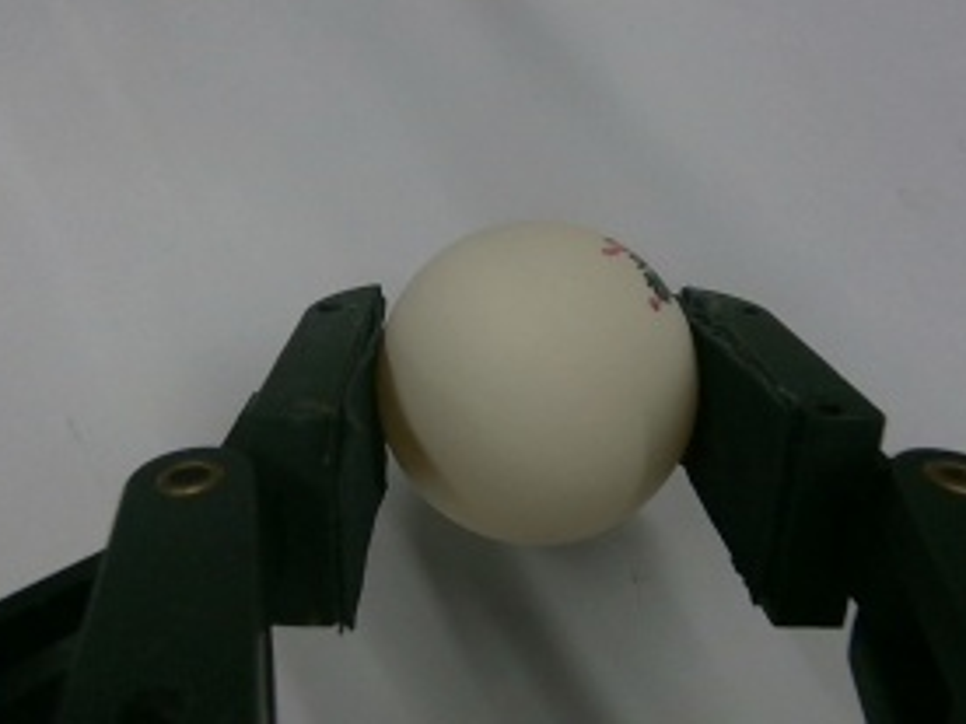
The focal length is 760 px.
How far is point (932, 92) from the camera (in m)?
0.16
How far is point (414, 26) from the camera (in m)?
0.16
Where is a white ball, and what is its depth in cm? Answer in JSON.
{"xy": [537, 351], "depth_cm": 7.0}
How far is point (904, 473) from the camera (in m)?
0.06
